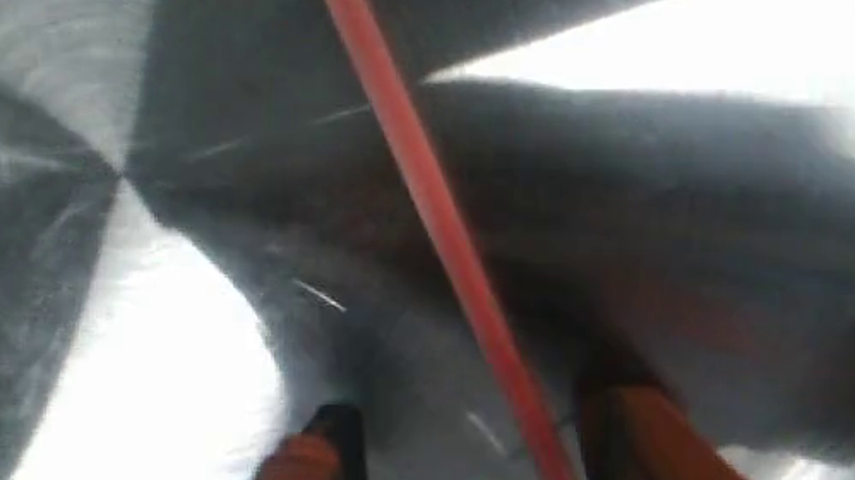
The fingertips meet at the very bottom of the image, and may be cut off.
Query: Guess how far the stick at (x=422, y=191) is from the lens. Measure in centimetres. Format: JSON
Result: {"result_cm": 10.9}
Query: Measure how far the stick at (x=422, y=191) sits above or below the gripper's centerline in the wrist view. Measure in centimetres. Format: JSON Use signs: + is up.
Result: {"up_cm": 4.1}
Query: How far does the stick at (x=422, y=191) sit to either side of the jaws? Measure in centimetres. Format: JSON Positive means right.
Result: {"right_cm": -0.9}
